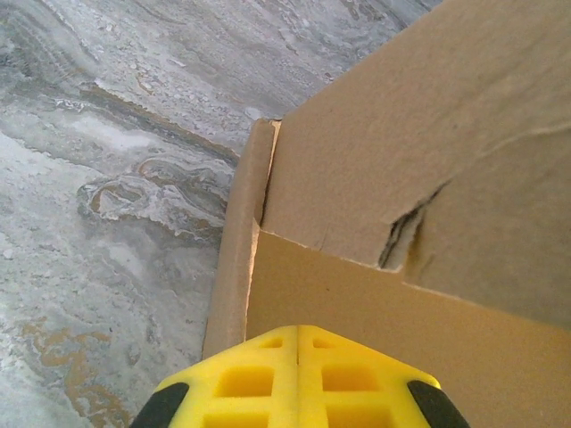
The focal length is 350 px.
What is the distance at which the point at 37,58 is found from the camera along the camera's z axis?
0.561 feet

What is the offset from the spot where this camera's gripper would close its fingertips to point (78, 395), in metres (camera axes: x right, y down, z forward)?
(-0.073, 0.026, 0.024)

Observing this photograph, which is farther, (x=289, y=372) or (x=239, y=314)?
(x=239, y=314)

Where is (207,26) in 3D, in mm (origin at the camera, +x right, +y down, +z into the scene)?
(-56, -128, 235)

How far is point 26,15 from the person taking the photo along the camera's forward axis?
0.18 metres

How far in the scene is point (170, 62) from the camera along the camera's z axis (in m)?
0.21

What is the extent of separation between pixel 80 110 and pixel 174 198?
0.06 metres

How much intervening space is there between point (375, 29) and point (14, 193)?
322mm

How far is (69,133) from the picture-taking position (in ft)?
0.52

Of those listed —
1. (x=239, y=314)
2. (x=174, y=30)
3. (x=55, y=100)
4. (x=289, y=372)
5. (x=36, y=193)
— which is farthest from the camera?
(x=174, y=30)

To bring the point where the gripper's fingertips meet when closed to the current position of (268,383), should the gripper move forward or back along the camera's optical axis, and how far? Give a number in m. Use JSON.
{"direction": "back", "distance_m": 0.023}

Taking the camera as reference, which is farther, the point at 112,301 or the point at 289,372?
the point at 112,301

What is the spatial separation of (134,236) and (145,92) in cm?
8.6

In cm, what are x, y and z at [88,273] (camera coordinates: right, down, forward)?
(-7.9, 2.3, 13.6)

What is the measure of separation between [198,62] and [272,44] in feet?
0.22

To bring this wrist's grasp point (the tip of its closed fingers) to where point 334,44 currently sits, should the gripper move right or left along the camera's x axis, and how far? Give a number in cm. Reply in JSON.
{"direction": "right", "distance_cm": 3.6}

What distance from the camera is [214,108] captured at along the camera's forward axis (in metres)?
0.20

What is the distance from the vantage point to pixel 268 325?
0.15m

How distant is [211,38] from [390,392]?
237 millimetres

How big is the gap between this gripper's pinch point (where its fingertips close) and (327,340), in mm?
16

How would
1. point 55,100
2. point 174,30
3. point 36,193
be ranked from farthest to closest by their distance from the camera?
1. point 174,30
2. point 55,100
3. point 36,193

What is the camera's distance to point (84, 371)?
0.12m

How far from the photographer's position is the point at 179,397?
5.9cm

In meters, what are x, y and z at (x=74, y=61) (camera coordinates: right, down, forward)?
(-0.111, -0.079, 0.179)

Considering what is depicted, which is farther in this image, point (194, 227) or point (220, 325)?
point (194, 227)

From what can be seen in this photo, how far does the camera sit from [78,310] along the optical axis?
129 millimetres

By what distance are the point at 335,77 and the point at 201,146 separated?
13.6 centimetres
